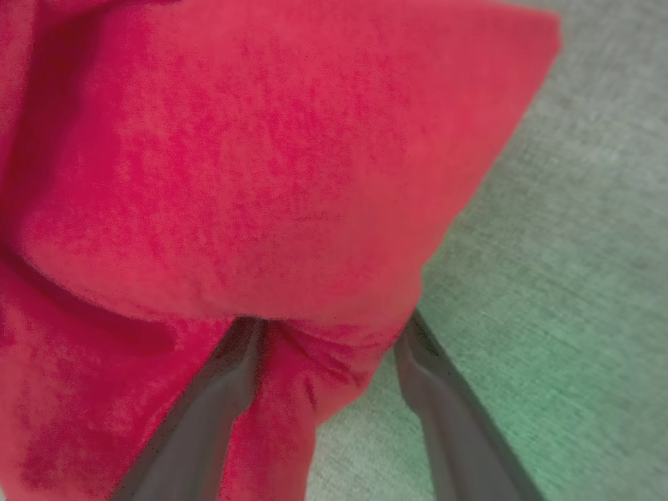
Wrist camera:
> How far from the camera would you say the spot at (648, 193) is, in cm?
Roughly 7.0 cm from the viewpoint.
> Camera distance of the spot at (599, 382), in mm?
Somewhere near 79 mm.
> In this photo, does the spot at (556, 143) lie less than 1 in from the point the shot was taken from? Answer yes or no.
no
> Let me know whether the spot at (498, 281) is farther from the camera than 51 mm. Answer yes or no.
yes
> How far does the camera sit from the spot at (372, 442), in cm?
About 10.0 cm from the camera.
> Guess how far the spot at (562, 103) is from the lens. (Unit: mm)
It's roughly 71 mm from the lens.
